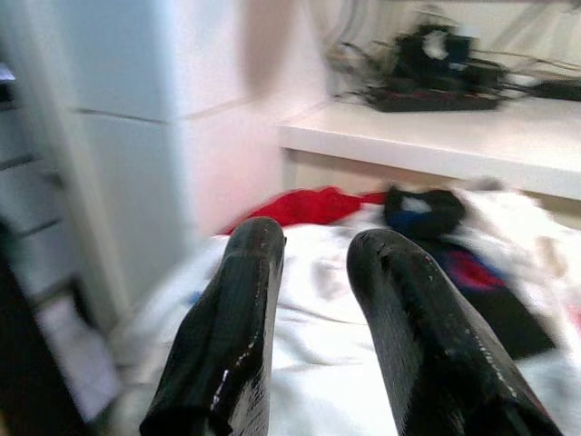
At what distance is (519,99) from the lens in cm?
74.5

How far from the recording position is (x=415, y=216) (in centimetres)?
30.1

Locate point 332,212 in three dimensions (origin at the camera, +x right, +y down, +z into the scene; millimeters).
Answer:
(47, -2, 399)

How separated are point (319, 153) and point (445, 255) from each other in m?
0.273

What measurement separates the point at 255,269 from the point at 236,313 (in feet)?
0.039

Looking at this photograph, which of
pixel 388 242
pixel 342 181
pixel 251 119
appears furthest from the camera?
pixel 342 181

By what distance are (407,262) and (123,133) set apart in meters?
0.355

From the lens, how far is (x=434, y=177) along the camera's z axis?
461 millimetres

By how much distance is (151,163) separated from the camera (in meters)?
0.363

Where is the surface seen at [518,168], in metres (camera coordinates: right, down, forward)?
(0.261, -0.051, 0.415)

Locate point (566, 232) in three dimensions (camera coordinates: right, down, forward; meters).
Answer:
(0.251, 0.018, 0.332)

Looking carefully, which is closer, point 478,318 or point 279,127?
point 478,318

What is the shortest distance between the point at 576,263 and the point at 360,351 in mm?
230

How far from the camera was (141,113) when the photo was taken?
341 mm

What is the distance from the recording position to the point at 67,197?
423mm

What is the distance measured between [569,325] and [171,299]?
0.277 metres

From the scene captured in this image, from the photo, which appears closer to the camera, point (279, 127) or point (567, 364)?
point (567, 364)

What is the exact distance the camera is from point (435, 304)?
63 mm

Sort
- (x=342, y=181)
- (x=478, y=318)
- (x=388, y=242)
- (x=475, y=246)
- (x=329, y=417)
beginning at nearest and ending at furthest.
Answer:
(x=478, y=318), (x=388, y=242), (x=329, y=417), (x=475, y=246), (x=342, y=181)

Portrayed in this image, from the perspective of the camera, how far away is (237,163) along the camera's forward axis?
42.5 cm

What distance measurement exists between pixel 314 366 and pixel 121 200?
302 millimetres

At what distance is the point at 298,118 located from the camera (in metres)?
0.544

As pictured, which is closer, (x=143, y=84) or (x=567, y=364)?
(x=567, y=364)
